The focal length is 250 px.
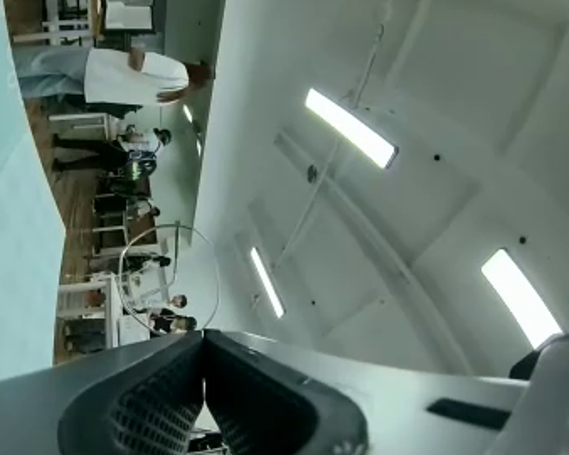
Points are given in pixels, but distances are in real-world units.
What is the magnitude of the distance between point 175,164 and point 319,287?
3.884 m

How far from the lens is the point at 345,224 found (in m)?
3.465

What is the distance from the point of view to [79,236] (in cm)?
295.7

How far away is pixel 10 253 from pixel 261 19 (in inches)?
150.30

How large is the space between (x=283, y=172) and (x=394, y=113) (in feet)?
6.765

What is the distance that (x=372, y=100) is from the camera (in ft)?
9.706

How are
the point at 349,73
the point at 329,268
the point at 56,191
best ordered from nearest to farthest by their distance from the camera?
the point at 56,191 < the point at 349,73 < the point at 329,268

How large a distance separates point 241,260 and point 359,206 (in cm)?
297.3

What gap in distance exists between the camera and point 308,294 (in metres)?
4.291

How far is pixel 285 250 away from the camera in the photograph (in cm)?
420.1

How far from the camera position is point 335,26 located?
3.071 m

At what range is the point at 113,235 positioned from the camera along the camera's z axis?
4.300 meters

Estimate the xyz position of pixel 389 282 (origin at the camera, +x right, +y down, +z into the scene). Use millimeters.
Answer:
(1216, 620, 2992)

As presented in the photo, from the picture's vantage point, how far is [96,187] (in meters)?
4.249

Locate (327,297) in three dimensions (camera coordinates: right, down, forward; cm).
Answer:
(67.0, 105.2, 396.4)

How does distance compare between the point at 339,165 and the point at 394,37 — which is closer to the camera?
the point at 394,37

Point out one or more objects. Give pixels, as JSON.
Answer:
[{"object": "round lens", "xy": [165, 273]}]

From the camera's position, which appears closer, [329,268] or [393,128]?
[393,128]
